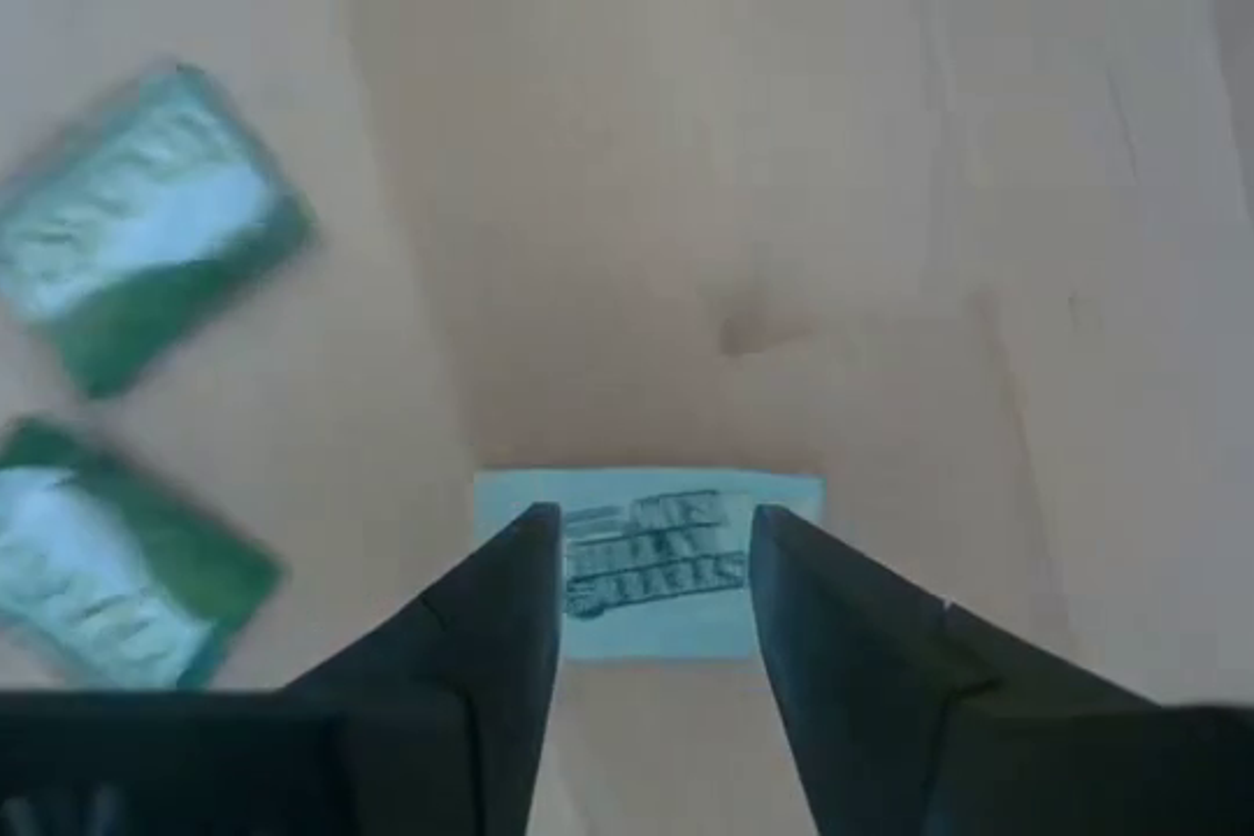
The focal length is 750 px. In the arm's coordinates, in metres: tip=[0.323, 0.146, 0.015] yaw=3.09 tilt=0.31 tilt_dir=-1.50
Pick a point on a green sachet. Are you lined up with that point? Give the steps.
Green sachet: pixel (77, 560)
Spot straight below the gripper: (650, 518)
Offset right in the image ≈ -0.099 m
Offset up in the image ≈ -0.008 m
Image right, in the arm's axes = (cos(yaw), sin(yaw)) = (cos(3.09), sin(3.09)) = (-0.999, 0.052)
Image up, in the arm's axes = (-sin(yaw), cos(yaw)) = (-0.052, -0.999)
Move = offset right × image right + offset up × image up = -0.099 × (-0.999, 0.052) + (-0.008) × (-0.052, -0.999) = (0.099, 0.003) m
New position = tip + move = (0.323, 0.146) + (0.099, 0.003) = (0.422, 0.149) m
Distance to move = √(0.099² + 0.003²) = 0.099 m
Lined up (within 0.02 m)? 0.099 ≥ 0.02, so no
